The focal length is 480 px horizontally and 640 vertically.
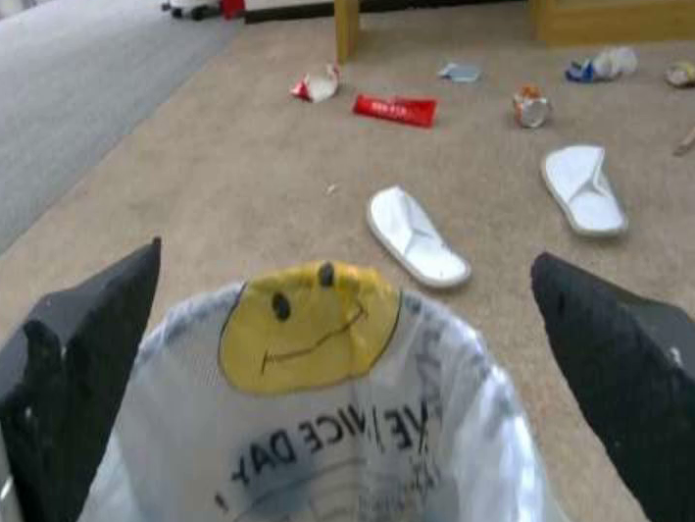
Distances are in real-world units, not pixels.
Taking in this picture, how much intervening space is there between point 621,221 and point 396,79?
0.806 m

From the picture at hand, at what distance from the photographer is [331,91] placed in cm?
140.0

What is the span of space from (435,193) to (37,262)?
2.592 ft

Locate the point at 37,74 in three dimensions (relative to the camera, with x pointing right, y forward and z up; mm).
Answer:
(-1337, 1989, 607)

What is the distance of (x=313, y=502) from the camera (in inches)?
14.35

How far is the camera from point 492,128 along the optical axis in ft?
3.798

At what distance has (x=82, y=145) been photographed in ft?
4.416

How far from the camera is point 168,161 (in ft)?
3.932

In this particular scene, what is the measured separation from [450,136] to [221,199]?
0.536 metres

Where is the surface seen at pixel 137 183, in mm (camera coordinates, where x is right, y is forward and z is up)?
(-500, 1119, 138)

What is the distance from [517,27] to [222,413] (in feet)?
5.588

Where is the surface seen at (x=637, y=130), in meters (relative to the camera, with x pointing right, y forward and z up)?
(0.626, 1.090, 0.212)

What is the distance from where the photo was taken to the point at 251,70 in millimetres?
1685

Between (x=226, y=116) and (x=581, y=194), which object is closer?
(x=581, y=194)

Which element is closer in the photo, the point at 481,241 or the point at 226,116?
the point at 481,241

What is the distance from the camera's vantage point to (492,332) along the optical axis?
0.685 metres

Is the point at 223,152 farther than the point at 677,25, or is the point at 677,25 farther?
the point at 677,25

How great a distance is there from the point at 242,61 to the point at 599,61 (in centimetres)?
115.9

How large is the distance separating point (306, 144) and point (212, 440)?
910mm

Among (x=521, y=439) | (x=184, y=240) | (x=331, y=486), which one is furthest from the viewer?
(x=184, y=240)

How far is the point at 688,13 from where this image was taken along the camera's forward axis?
4.752 ft

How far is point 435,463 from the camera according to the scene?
0.978ft

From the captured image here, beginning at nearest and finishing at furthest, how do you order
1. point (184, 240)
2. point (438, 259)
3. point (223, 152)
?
point (438, 259), point (184, 240), point (223, 152)
